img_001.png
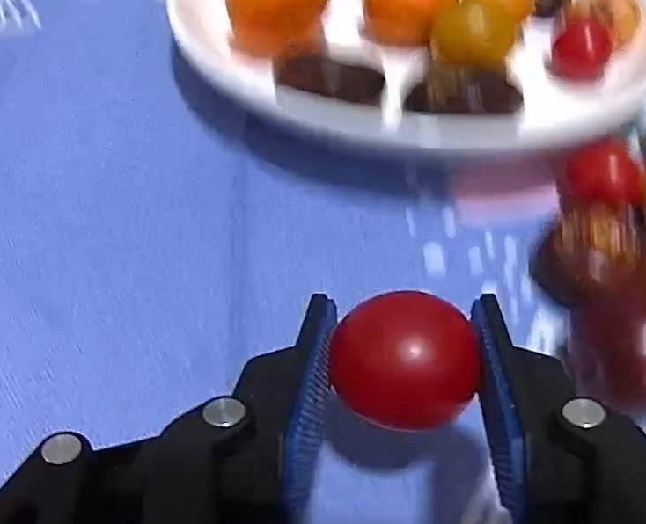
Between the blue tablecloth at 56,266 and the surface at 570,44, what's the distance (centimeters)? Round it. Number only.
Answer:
23
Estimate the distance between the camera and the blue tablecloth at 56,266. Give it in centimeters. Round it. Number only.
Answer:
18
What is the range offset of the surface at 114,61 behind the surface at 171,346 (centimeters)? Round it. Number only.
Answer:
9
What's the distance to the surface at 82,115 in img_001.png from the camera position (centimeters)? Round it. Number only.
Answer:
23
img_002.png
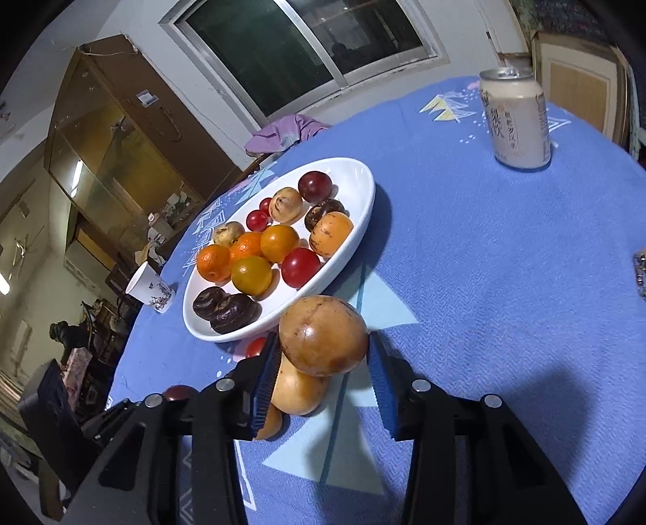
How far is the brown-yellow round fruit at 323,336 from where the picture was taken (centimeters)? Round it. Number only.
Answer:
10
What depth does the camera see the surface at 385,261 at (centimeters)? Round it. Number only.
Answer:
19
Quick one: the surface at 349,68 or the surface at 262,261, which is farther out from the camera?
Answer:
surface at 349,68
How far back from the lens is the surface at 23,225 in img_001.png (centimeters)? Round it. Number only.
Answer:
20
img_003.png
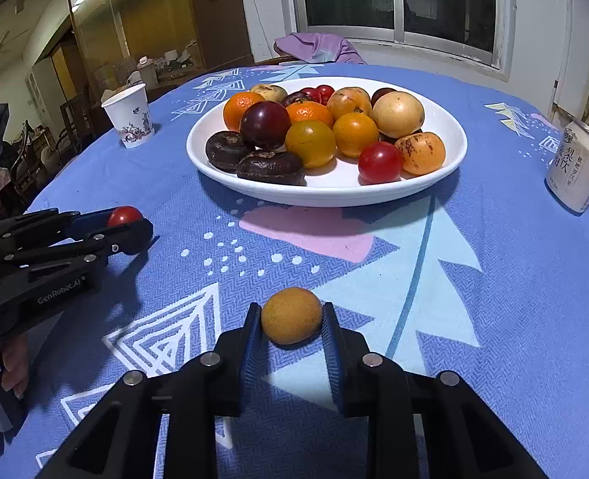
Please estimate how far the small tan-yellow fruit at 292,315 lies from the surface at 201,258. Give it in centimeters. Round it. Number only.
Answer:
8
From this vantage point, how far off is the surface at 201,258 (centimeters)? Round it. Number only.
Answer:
16
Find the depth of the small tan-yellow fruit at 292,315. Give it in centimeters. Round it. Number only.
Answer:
11
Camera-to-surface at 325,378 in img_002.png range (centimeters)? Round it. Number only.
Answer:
14
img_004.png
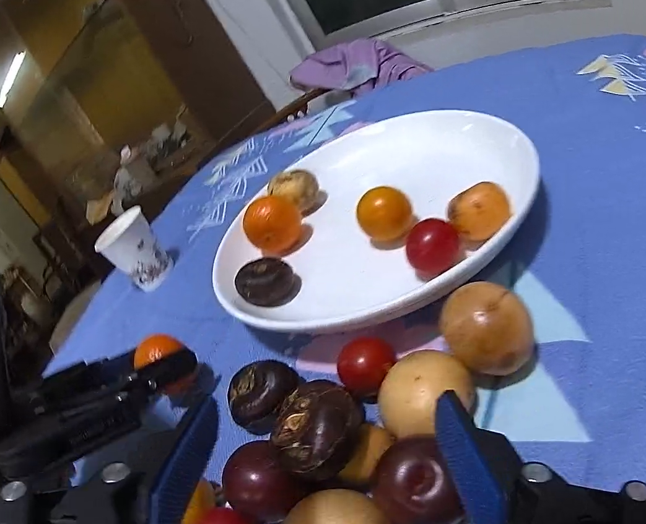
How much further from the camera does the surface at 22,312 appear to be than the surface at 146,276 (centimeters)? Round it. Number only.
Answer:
235
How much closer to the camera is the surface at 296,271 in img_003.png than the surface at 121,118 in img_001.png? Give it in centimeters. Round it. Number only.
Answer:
8
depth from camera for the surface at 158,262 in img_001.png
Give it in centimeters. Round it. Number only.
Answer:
19
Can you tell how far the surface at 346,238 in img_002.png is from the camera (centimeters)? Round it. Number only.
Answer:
17
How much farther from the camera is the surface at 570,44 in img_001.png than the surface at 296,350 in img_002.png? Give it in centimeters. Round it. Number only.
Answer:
10
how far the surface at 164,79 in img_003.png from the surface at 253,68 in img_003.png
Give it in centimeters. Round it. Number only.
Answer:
88
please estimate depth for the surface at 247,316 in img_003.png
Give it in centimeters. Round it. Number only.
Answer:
11
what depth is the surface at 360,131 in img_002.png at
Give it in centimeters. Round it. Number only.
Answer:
39
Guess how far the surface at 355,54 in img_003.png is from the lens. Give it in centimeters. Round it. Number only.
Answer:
83
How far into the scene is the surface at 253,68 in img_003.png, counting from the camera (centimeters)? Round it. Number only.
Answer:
51
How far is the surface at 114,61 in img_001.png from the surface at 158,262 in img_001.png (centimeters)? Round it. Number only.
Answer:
13
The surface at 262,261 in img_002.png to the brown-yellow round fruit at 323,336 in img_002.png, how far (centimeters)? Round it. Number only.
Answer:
13
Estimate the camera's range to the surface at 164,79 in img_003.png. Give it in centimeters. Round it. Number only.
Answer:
103
